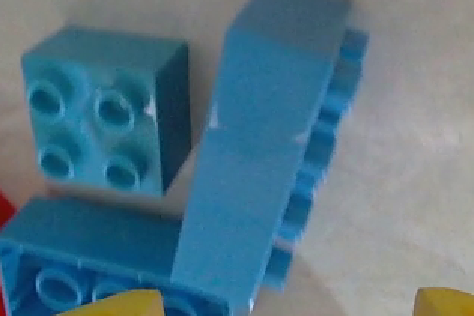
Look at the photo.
Does moving the blue lego at (109,106) to the image centre require decreasing its x-coordinate?
A) yes
B) no
-> B) no
Would the blue lego at (109,106) be on the left or right hand side of a person facing the camera head-on?
A) left
B) right
-> B) right
